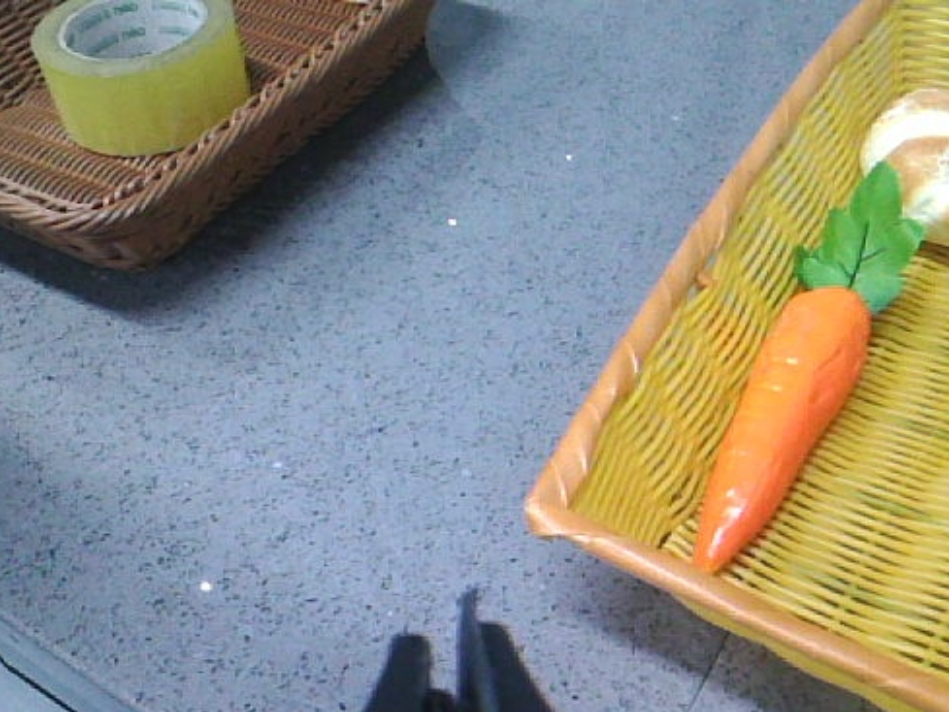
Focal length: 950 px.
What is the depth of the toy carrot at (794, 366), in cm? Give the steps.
True span: about 3.7 cm
Opposite edges: (761, 351), (849, 392)
Span in pixels = sqrt((849 - 761)^2 + (392 - 351)^2) = 97 px
Distance = focal length * true span / span in pixels = 950 * 3.7 / 97 = 36.2 cm
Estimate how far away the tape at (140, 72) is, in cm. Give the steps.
True span: about 10.7 cm
Opposite edges: (45, 77), (247, 77)
Span in pixels = 247 - 45 = 202 px
Distance = focal length * true span / span in pixels = 950 * 10.7 / 202 = 50.3 cm
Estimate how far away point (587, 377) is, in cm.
42.8
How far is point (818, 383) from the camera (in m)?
0.37
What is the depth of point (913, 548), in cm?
35.3
